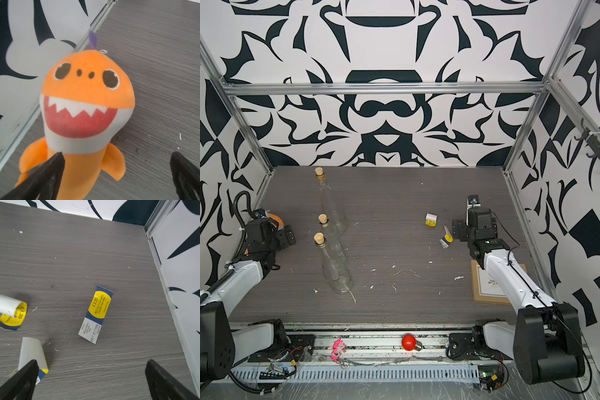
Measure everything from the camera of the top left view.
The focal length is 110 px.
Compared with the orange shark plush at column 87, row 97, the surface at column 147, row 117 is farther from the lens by 80 mm.
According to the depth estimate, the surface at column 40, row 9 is 228 mm from the camera.
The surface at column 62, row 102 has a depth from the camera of 115 mm.
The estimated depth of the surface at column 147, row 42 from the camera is 260 mm.
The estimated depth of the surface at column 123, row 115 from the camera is 128 mm.
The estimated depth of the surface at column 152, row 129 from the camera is 184 mm.
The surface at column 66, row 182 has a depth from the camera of 128 mm.
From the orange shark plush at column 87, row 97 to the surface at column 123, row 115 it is 46 mm.
